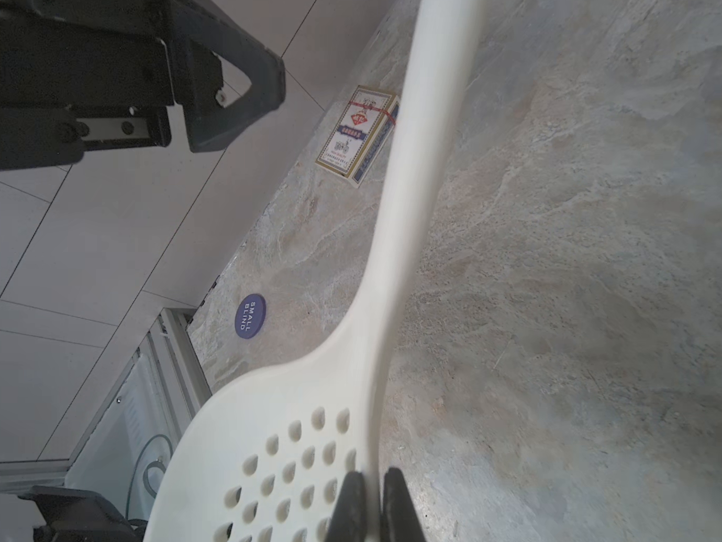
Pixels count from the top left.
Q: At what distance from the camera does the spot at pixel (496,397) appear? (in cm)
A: 23 centimeters
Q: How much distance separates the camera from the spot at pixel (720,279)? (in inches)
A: 7 inches
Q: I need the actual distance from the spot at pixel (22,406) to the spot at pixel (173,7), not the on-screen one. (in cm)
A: 57 centimeters
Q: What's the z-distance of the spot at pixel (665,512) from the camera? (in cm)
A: 17 centimeters
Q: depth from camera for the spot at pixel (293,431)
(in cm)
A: 13 centimeters
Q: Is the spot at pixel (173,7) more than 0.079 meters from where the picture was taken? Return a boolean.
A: true
